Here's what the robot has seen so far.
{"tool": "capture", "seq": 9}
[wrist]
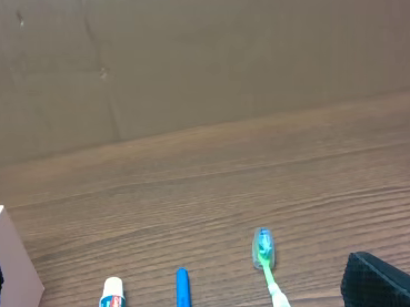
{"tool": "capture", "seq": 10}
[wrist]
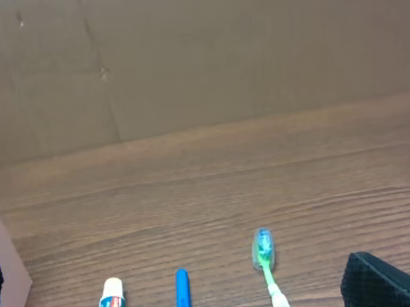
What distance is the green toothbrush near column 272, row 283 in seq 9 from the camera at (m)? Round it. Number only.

0.31

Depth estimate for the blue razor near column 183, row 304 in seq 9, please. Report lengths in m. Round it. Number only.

0.30

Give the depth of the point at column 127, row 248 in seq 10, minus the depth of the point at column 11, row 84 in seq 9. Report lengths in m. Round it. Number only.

-0.18

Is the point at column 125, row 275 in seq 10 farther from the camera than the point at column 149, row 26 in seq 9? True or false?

False

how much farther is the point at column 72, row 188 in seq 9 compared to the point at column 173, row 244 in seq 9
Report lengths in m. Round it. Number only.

0.13

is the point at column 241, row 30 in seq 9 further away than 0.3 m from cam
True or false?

True

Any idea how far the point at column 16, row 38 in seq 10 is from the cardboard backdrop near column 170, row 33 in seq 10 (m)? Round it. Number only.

0.24

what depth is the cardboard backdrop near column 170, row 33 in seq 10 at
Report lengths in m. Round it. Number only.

0.56

